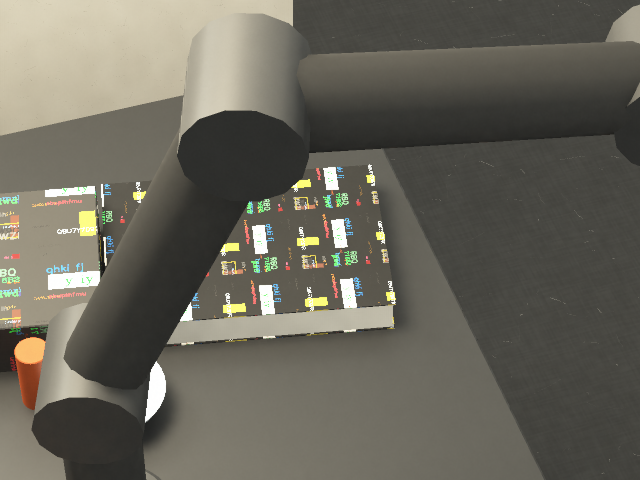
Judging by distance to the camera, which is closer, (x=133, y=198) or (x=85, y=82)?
(x=133, y=198)

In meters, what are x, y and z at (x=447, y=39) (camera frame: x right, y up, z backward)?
(0.183, 0.287, -2.909)

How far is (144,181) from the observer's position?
5.385ft

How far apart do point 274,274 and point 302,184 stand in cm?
9.9

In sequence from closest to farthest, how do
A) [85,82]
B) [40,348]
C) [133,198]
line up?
1. [40,348]
2. [133,198]
3. [85,82]

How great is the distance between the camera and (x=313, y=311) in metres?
1.554

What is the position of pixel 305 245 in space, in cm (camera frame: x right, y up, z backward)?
(-1.1, -0.4, -159.5)

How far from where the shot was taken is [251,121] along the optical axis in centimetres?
107.5

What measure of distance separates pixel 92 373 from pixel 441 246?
1.414m

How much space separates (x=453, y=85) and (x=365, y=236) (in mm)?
474

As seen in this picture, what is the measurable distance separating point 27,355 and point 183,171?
422 millimetres

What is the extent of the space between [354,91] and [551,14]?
6.150 feet

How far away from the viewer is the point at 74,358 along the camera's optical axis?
126.8cm

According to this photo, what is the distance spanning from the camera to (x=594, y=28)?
292.7cm

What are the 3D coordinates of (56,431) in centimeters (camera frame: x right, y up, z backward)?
(-16.7, -12.1, -128.4)

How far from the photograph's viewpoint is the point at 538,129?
3.839 ft

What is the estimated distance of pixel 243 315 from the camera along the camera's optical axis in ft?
5.075

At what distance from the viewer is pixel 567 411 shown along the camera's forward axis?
96.93 inches

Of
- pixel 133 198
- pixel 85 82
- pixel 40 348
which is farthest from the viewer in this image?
pixel 85 82

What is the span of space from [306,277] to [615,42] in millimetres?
440

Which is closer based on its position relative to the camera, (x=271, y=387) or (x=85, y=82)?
(x=271, y=387)

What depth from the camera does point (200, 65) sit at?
1.108 metres

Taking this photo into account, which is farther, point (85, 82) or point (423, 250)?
point (85, 82)
